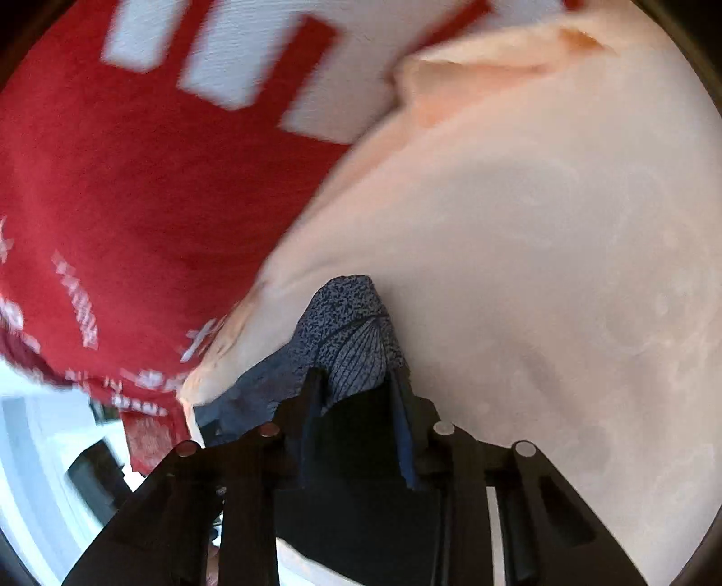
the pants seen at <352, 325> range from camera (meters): 0.127
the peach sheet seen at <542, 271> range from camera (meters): 0.090
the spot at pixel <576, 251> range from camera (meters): 0.079
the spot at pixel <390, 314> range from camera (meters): 0.146
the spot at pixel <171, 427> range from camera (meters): 1.231
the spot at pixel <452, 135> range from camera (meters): 0.100
